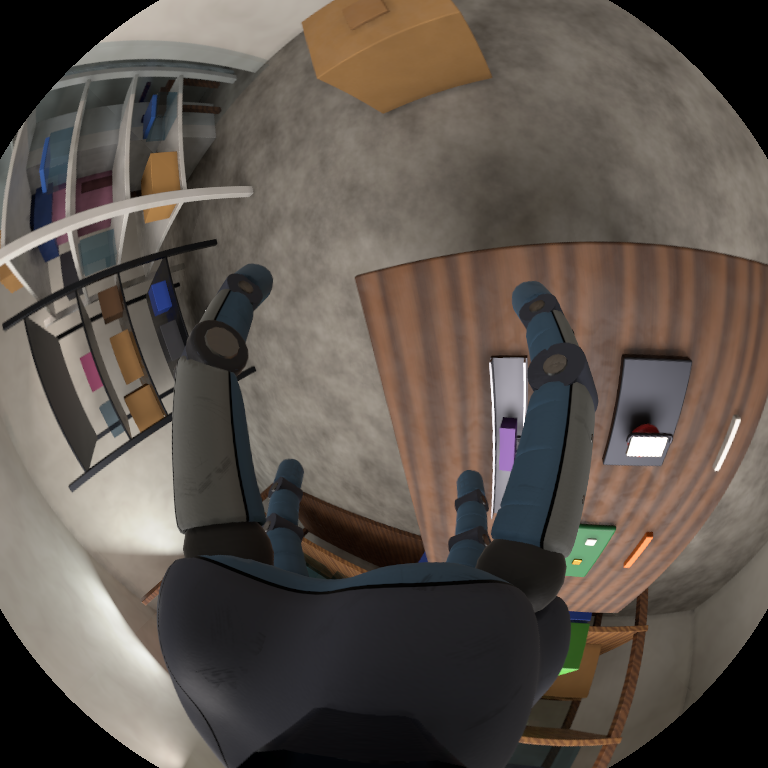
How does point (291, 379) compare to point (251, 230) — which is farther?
point (291, 379)

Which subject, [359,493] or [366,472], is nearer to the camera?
[366,472]

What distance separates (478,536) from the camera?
0.363ft

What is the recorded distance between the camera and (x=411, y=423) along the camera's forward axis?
0.47 m

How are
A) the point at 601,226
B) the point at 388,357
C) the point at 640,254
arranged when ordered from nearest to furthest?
the point at 640,254, the point at 388,357, the point at 601,226

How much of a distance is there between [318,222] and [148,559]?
4.54 m

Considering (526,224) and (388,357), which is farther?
(526,224)

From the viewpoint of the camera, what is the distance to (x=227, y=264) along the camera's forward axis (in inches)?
67.81

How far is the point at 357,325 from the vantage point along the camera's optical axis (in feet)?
4.44

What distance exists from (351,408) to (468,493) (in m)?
1.55

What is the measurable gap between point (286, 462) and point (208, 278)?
2.59 meters

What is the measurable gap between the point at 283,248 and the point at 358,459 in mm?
1506

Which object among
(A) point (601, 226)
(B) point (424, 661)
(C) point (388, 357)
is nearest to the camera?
(B) point (424, 661)

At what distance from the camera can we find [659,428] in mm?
222

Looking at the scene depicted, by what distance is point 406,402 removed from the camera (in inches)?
17.97

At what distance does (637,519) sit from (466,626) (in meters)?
0.58

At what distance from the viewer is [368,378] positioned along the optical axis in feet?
4.86

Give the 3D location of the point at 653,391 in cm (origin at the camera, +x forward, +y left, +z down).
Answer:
(21.5, -33.8, 0.9)

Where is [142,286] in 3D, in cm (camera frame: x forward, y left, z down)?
(227.9, 308.9, -124.7)

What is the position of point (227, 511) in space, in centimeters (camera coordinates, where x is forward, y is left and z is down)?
(3.9, 2.8, 2.3)

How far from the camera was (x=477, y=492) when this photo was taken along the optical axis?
14.5cm

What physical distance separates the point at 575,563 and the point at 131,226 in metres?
4.71

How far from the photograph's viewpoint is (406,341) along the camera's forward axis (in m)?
0.40
